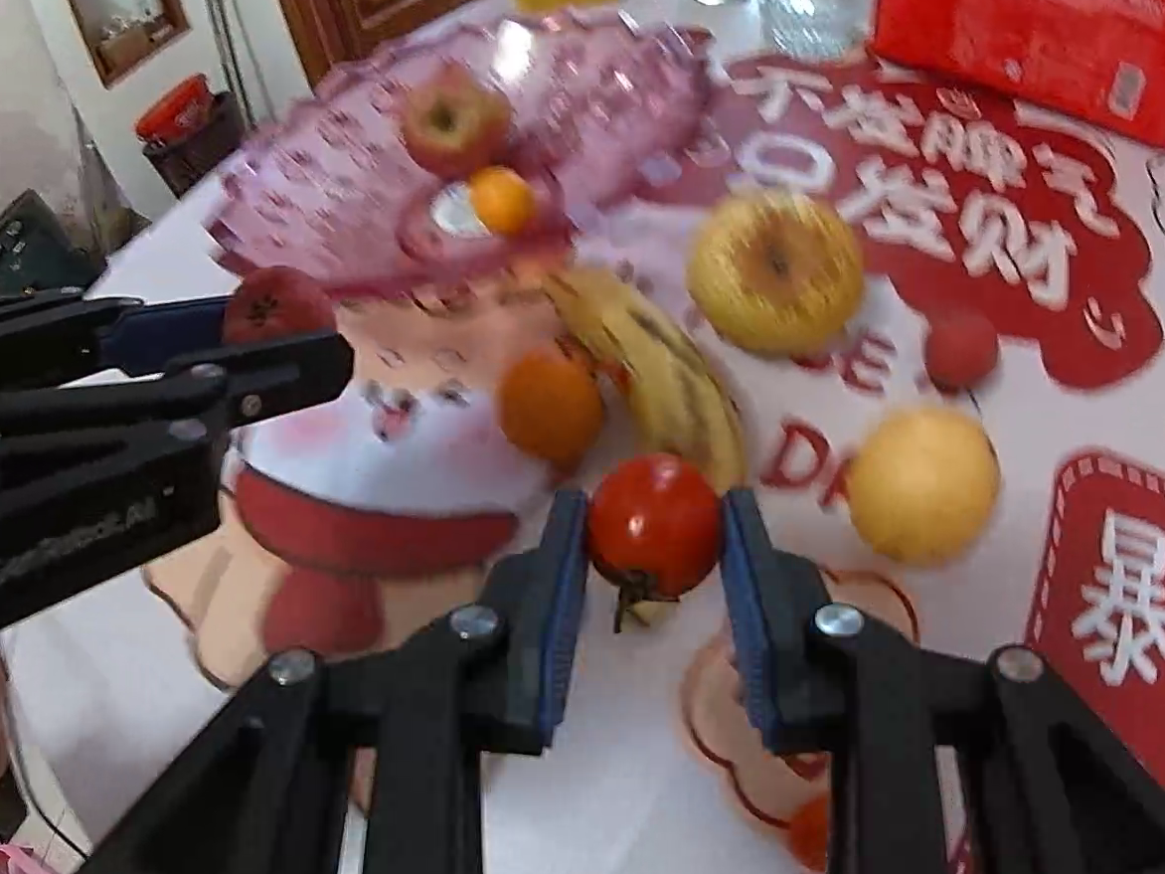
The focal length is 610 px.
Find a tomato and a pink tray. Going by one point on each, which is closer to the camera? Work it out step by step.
Tomato: pixel (656, 526), depth ≈ 10.2 cm
Pink tray: pixel (333, 161), depth ≈ 32.7 cm
Depths: 10.2 < 32.7
Answer: tomato
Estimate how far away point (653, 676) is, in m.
0.174
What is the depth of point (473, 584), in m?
0.197
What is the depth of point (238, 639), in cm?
18.0
